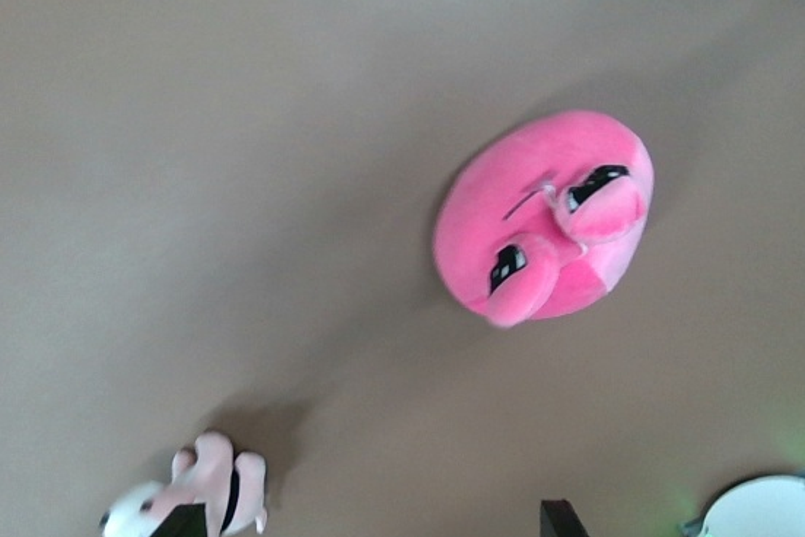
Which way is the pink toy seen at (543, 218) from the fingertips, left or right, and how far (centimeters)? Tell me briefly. Should be 10.3 cm right.
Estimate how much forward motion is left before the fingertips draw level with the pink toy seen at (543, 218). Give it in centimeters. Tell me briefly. About 23.2 cm, forward only.
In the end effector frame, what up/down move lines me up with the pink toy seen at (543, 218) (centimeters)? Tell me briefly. Just 9.2 cm up.
